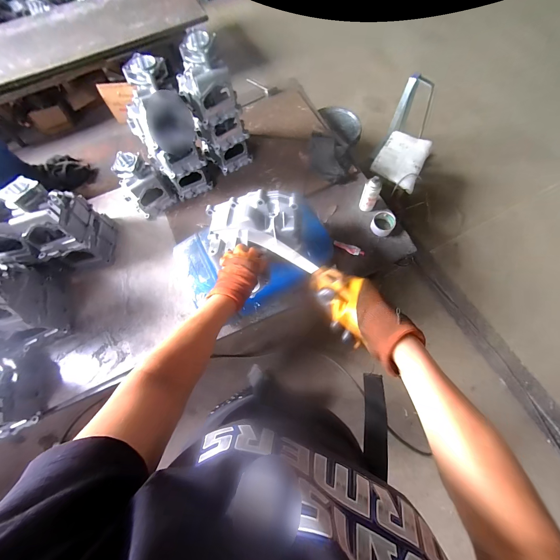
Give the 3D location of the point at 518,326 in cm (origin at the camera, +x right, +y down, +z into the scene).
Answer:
(145.8, 28.2, 156.7)

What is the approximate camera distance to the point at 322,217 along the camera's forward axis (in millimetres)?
1052

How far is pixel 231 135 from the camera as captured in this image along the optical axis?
1.006m

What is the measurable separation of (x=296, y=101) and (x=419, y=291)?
1163 millimetres

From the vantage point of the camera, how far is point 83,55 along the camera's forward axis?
1.591m

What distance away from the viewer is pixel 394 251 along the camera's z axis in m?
0.974

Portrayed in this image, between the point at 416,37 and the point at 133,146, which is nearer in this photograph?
the point at 133,146

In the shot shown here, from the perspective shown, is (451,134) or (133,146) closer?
(133,146)

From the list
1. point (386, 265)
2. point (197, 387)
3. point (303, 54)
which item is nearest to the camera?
point (386, 265)

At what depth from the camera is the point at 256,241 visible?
0.609 meters

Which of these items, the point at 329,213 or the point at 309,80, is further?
the point at 309,80

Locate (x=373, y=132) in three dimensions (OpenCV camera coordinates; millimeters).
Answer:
(716, -1128, 1962)

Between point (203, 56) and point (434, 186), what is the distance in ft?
5.315

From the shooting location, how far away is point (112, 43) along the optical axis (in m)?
1.566

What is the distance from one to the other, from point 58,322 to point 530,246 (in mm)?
2336

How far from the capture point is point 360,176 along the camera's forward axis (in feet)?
3.645

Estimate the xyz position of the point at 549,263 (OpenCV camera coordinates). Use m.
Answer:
(1.490, -0.091, 1.420)

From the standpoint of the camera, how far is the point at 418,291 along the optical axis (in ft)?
4.601

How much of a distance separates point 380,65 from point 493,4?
0.626m

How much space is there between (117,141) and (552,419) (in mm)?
2379

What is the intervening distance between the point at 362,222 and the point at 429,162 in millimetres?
1160

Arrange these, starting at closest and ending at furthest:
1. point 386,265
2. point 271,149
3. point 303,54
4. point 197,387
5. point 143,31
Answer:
1. point 386,265
2. point 271,149
3. point 197,387
4. point 143,31
5. point 303,54

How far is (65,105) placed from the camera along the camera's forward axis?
1.813 m
